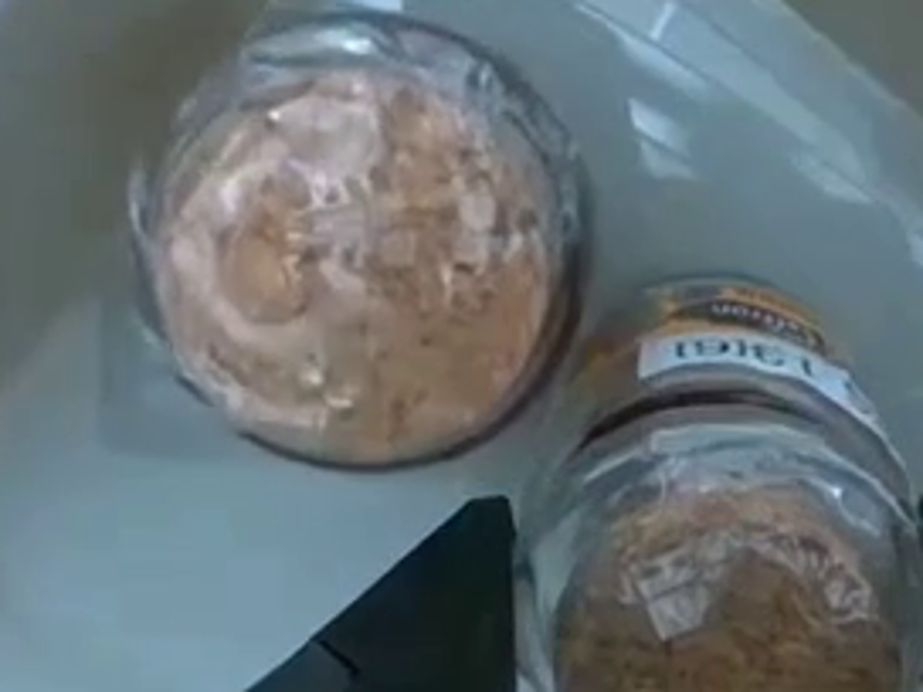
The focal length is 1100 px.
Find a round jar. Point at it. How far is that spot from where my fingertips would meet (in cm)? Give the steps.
Where the fingertips would meet: pixel (720, 551), depth ≈ 10.9 cm
Round jar: pixel (354, 198), depth ≈ 8.3 cm
Forward = object depth - fingertip depth = 8.3 - 10.9 = -2.6 cm
Right of the fingertips ≈ -3.0 cm
Down from the fingertips ≈ -3.1 cm
Distance = √(forward² + right² + down²) = √((-2.6)² + (-3.0)² + (-3.1)²) = 5.0 cm
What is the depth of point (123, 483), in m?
0.148
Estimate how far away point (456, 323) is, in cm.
8.7
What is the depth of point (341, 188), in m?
0.083
